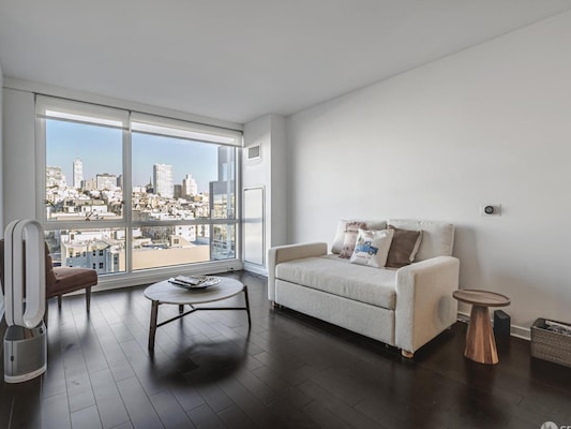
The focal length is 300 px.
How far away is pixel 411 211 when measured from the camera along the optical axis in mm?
3330

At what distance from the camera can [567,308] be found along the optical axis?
2443mm

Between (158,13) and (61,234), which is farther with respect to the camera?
(61,234)

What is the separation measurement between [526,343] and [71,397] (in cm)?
330

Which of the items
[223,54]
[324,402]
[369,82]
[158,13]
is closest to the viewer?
[324,402]

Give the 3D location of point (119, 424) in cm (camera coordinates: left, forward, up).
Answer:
(85, 149, -106)

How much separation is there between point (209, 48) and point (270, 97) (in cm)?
133

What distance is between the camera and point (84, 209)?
12.5ft

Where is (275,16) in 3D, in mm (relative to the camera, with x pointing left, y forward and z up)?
(81, 2342, 1551)

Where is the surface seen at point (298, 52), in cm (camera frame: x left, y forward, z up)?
(-12, 287, 156)

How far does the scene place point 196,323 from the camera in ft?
9.30

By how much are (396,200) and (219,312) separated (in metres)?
2.30

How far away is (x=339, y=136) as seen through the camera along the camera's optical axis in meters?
4.05

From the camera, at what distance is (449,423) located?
5.23 feet

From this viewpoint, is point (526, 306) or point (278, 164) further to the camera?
point (278, 164)

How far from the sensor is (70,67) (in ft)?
9.89

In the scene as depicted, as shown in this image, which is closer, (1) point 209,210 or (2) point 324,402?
(2) point 324,402

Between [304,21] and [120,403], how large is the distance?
2928 mm

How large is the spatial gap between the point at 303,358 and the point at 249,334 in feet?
1.98

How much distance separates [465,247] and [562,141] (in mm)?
1108

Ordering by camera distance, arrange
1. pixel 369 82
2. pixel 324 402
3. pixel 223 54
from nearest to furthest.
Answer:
pixel 324 402 → pixel 223 54 → pixel 369 82

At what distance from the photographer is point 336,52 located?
2885 mm

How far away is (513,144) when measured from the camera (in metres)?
2.67
